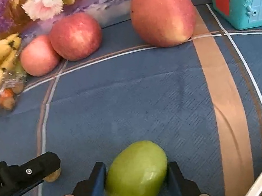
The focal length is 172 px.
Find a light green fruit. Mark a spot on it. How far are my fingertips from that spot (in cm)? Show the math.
Where the fingertips would meet: at (135, 169), depth: about 12.9 cm
Light green fruit: at (136, 176), depth: about 9.9 cm
Forward = object depth - fingertip depth = 9.9 - 12.9 = -3.0 cm
Right of the fingertips: about 0.0 cm
Down from the fingertips: about -0.4 cm
Straight-line distance = sqrt(forward^2 + right^2 + down^2) = sqrt((-3.0)^2 + 0.0^2 + (-0.4)^2) = 3.0 cm
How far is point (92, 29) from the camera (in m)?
0.197
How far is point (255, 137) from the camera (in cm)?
10.6
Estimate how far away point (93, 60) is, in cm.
21.4
